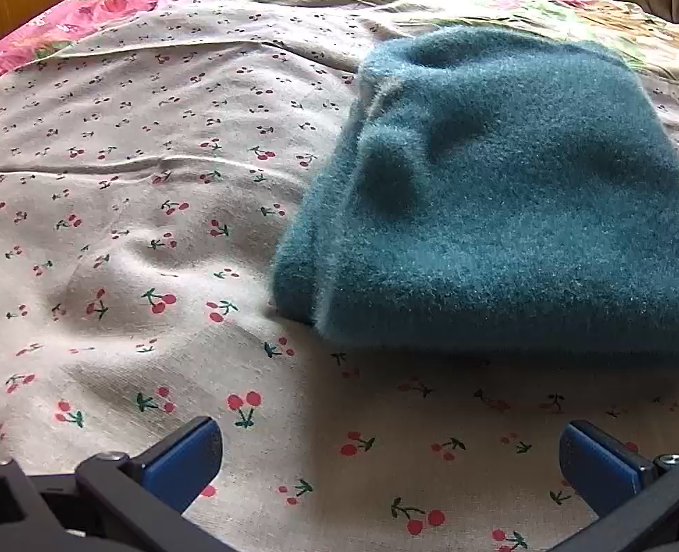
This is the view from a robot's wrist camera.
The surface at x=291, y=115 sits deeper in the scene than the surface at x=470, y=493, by 19 cm.
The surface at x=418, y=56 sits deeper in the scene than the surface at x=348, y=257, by 12 cm.
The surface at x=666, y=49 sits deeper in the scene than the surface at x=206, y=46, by 18 cm.
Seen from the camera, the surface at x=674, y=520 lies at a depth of 7 cm.
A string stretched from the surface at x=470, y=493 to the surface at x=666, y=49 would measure 77 cm.
